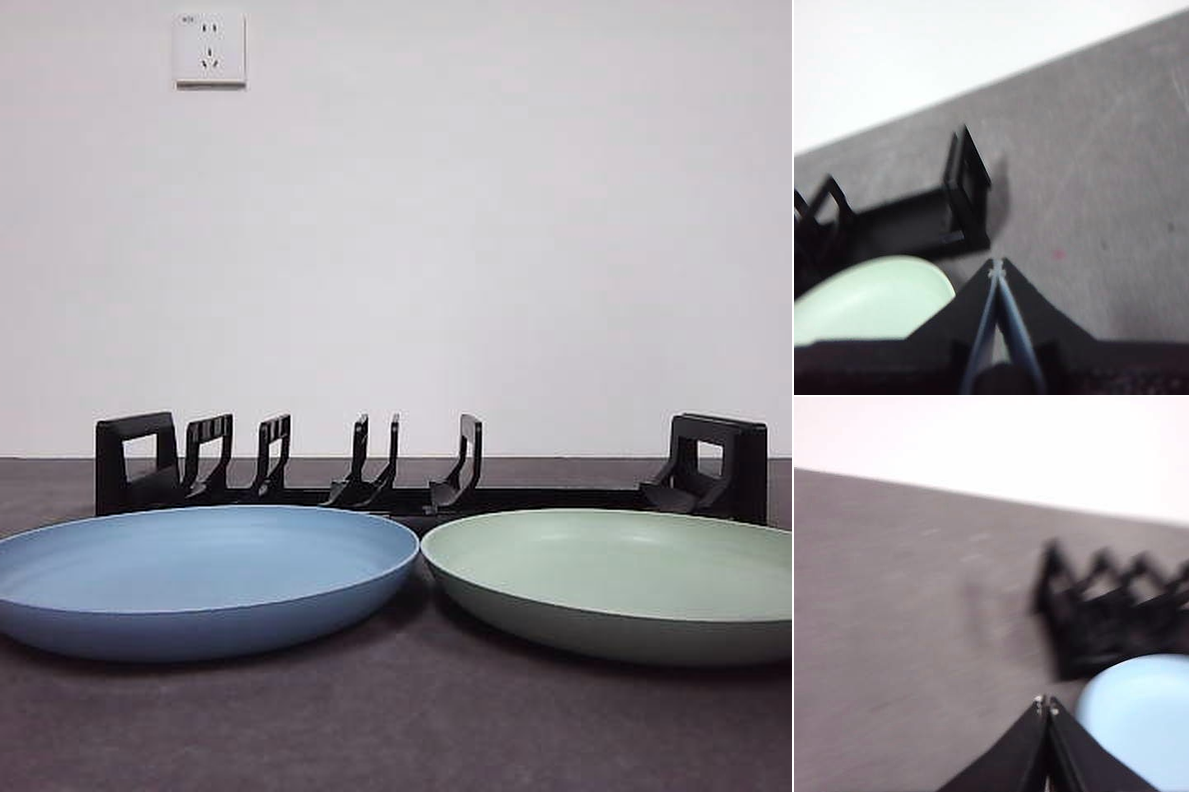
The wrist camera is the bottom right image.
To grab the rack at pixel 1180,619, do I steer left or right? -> Right, I think.
